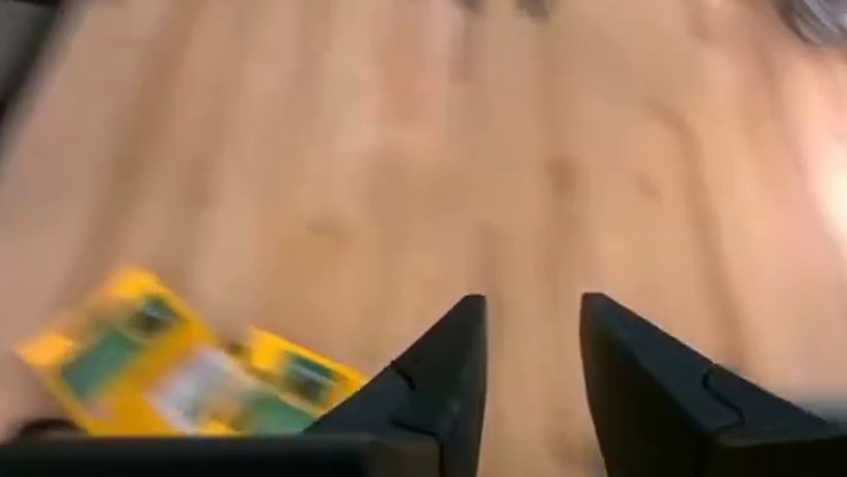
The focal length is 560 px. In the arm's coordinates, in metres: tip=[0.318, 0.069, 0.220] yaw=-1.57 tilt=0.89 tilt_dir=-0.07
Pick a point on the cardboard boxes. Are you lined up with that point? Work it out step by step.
Cardboard boxes: pixel (182, 367)
Where the gripper would land if it went straight down: (475, 475)
Error right in the picture ≈ -0.167 m
Error up in the picture ≈ 0.051 m
Picture right, in the arm's axes = (cos(yaw), sin(yaw)) = (cos(-1.57), sin(-1.57)) = (0.001, -1.000)
Picture up, in the arm's axes = (-sin(yaw), cos(yaw)) = (1.000, 0.001)
Move = error right × picture right + error up × picture up = -0.167 × (0.001, -1.000) + 0.051 × (1.000, 0.001) = (0.051, 0.167) m
Target = tip + move = (0.318, 0.069) + (0.051, 0.167) = (0.369, 0.236) m
Length of the move = √(0.051² + 0.167²) = 0.175 m
Lined up (within 0.02 m)? 0.175 ≥ 0.02, so no
